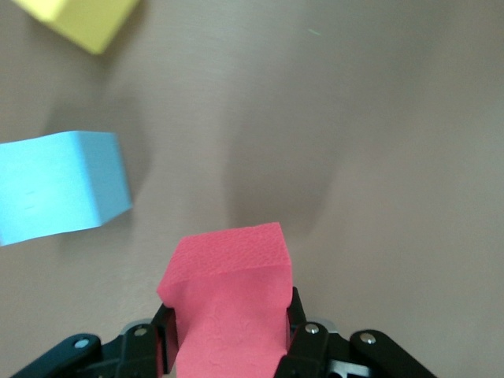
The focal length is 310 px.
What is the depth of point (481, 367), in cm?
27.9
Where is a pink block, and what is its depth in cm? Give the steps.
Position in the image: (226, 283)
Edge pixels: (177, 314), (290, 297)
Size in pixels = sqrt((290 - 177)^2 + (314 - 297)^2) = 114 px
Actual size ≈ 4.8 cm
Distance from the camera = focal length * actual size / size in pixels = 310 * 4.8 / 114 = 13.1 cm
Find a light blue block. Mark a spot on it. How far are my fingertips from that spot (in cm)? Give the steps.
Where the fingertips would meet: pixel (233, 301), depth ≈ 16.4 cm
Light blue block: pixel (64, 184), depth ≈ 17.7 cm
Ahead = object depth - fingertip depth = 17.7 - 16.4 = 1.3 cm
Right of the fingertips ≈ -10.0 cm
Down from the fingertips ≈ -6.3 cm
Total distance = sqrt(ahead^2 + right^2 + down^2) = sqrt(1.3^2 + (-10.0)^2 + (-6.3)^2) = 11.9 cm
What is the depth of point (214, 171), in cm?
23.8
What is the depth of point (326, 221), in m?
0.25
